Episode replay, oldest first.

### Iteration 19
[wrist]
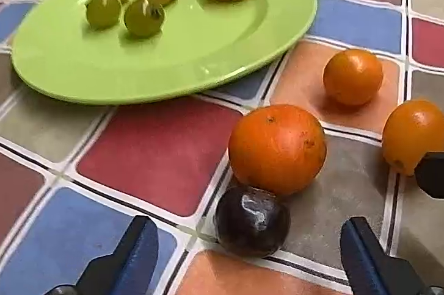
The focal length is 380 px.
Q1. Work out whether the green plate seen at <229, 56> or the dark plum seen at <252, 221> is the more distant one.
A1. the green plate

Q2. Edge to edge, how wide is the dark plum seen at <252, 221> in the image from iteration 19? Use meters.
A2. 0.028 m


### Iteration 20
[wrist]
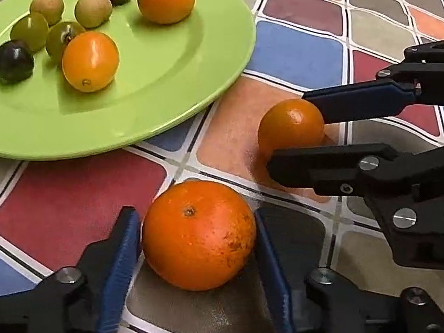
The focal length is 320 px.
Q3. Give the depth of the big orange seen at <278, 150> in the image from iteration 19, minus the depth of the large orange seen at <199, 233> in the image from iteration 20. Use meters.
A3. 0.042 m

